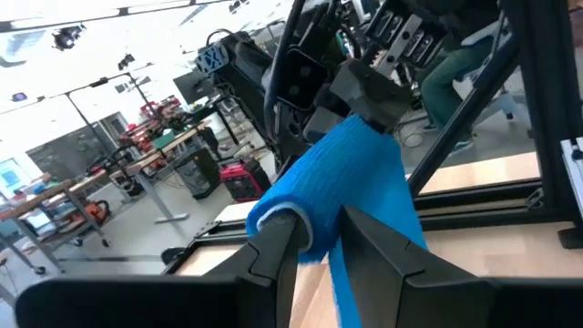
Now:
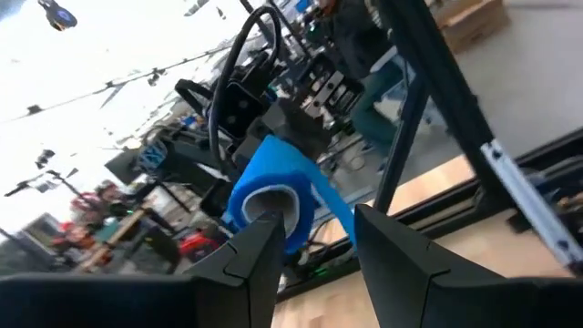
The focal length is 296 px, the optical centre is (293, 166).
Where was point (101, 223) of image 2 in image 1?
[160, 132]
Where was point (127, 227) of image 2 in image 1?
[181, 142]
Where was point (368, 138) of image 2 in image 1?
[433, 118]
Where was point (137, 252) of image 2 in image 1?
[184, 166]
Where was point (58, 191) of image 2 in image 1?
[131, 95]
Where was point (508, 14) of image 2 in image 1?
out of view
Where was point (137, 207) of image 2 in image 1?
[192, 126]
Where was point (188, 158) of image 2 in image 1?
[241, 78]
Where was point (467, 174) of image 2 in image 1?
[532, 173]
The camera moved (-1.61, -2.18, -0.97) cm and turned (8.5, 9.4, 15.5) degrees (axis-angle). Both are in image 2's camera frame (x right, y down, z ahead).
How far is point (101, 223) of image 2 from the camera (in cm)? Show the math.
In image 1: (160, 132)
Lens distortion: small
With the camera's turn undone = (160, 132) rotated by (-8.5, -9.4, -15.5) degrees = (98, 222)
Parallax in x = 98 - 101 = -3 px, too small to triangulate
Depth ≈ 339.1 cm
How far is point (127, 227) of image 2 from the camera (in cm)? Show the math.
In image 1: (181, 142)
Lens distortion: small
With the camera's turn undone = (181, 142) rotated by (-8.5, -9.4, -15.5) degrees = (124, 226)
Parallax in x = 124 - 127 = -3 px, too small to triangulate
Depth ≈ 330.2 cm
